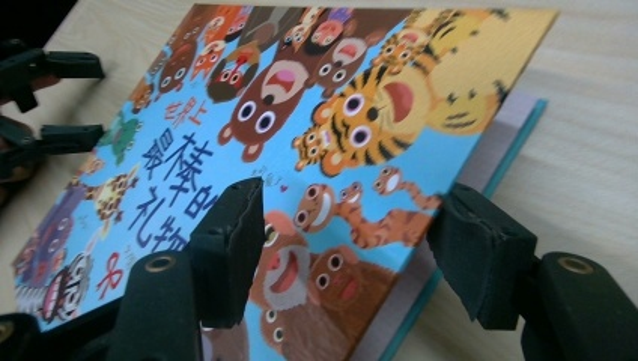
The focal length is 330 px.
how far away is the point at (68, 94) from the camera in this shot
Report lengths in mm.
348 millimetres.
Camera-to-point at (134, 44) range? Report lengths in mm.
314 millimetres.
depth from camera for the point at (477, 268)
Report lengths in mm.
70 millimetres.
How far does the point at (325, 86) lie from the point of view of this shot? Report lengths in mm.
132 millimetres.
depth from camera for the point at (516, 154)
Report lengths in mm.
130 millimetres.
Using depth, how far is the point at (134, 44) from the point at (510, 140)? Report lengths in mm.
335 millimetres.
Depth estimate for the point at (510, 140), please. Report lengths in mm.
133 millimetres.
